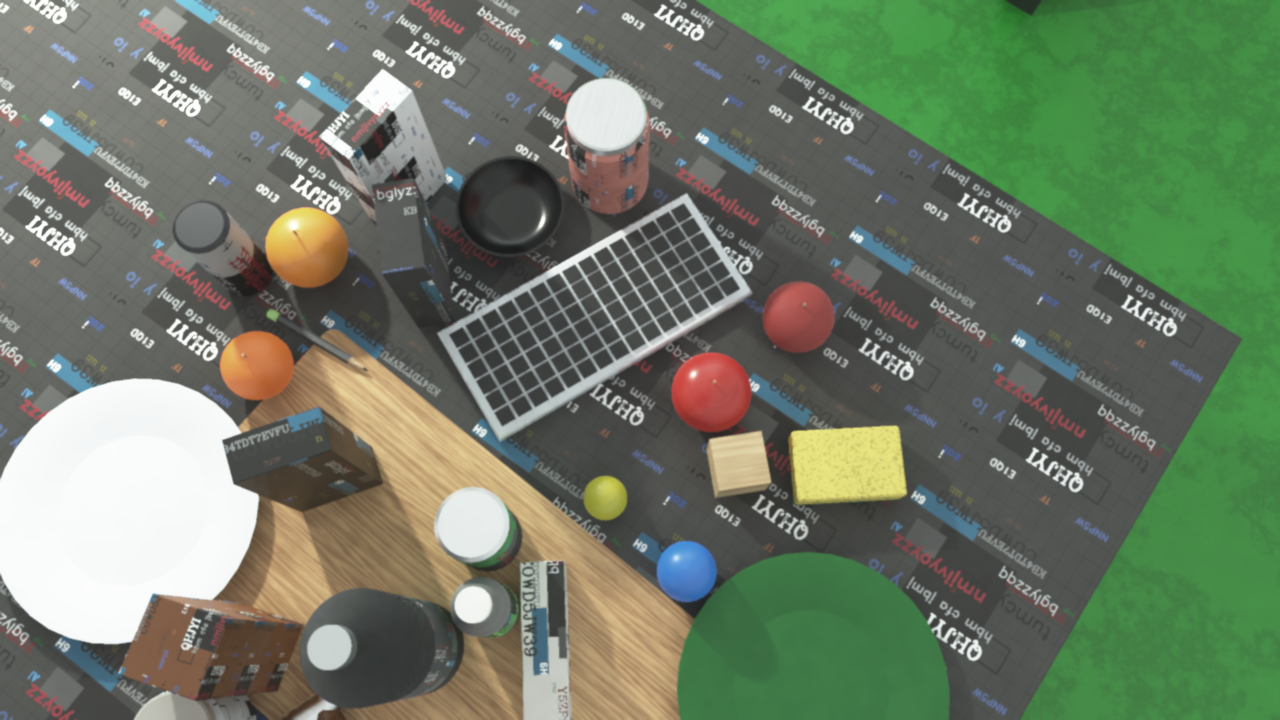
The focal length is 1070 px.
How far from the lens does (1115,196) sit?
2.037 metres

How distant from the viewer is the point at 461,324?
110.3cm

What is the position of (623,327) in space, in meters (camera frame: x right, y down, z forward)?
(-0.017, -0.033, 1.100)

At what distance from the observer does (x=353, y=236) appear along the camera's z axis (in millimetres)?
1143

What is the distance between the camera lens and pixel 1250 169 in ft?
6.735

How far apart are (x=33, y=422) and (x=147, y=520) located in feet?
0.535

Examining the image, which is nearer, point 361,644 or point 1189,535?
point 361,644

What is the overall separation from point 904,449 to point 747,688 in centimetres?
28.4

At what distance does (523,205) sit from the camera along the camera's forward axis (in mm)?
1149

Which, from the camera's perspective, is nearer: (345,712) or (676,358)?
(345,712)

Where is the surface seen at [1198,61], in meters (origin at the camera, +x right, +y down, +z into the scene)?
(1.098, -0.587, 2.112)

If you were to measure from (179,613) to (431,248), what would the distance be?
0.388 meters

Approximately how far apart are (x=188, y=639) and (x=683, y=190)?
25.56 inches

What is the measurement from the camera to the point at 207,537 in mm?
1054

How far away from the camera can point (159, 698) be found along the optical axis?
0.918 metres

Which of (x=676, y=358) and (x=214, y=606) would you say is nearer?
(x=214, y=606)

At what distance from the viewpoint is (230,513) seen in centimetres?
105.4

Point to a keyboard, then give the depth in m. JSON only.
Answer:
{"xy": [593, 316], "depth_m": 1.103}
